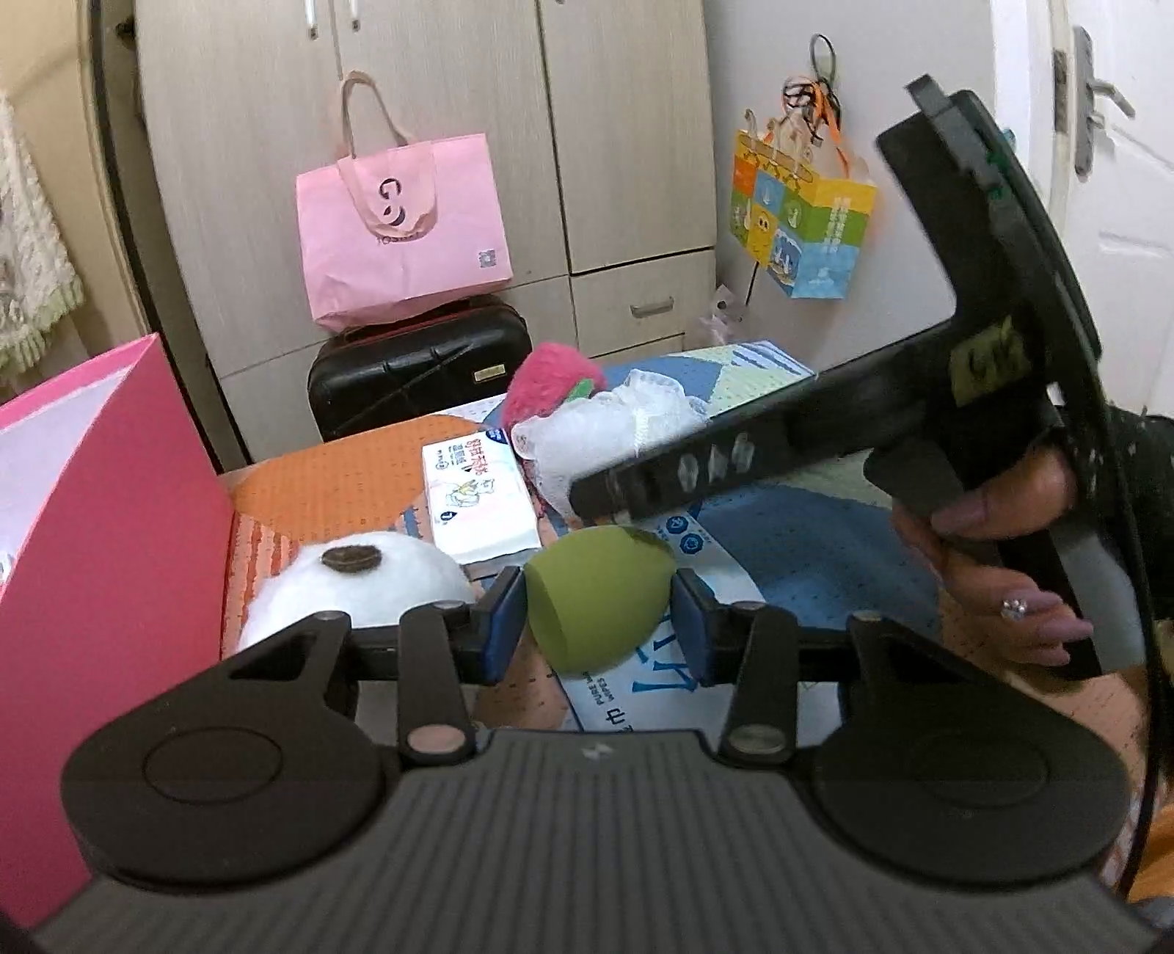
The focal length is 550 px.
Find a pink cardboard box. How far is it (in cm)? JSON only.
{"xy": [161, 531], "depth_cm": 16.1}
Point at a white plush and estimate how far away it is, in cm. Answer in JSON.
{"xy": [413, 574], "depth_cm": 14.2}
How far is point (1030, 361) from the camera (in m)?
0.093
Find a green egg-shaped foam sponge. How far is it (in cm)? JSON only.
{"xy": [596, 588], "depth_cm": 14.3}
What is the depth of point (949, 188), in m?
0.096
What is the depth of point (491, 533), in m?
0.209
